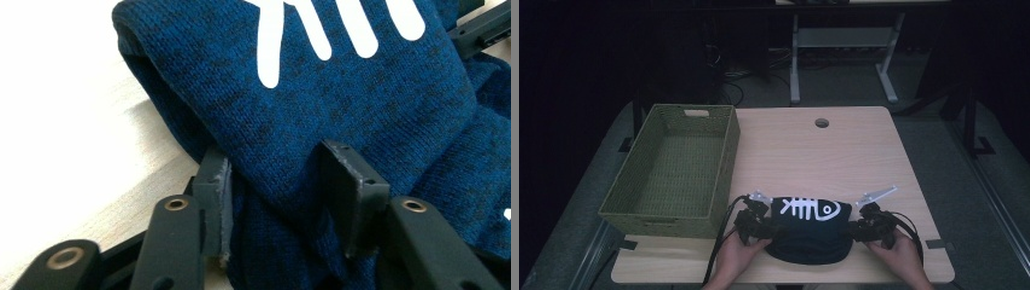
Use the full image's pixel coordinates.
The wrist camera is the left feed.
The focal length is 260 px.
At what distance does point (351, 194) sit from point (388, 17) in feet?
0.297

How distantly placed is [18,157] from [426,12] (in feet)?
0.592

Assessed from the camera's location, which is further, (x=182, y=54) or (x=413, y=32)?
(x=413, y=32)

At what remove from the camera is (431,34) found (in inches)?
4.71

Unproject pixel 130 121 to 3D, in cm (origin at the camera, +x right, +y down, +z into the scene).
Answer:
(-5.4, -1.0, 11.2)

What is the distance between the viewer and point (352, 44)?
113 mm

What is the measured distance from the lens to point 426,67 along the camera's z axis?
0.121 meters

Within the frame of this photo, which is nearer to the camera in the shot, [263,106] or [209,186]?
[209,186]

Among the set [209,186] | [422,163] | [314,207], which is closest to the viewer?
[209,186]

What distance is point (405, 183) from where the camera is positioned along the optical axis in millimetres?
100

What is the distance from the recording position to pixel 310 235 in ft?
0.287

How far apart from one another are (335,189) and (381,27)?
0.268 feet

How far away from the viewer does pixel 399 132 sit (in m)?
0.122

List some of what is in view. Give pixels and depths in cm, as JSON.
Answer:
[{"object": "knit", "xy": [362, 103], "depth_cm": 11.7}]

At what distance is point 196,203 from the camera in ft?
0.214

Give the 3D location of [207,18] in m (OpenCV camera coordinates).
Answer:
(-0.015, -0.039, 0.080)

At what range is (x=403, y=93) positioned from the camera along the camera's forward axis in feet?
0.402

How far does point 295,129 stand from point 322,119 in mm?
11
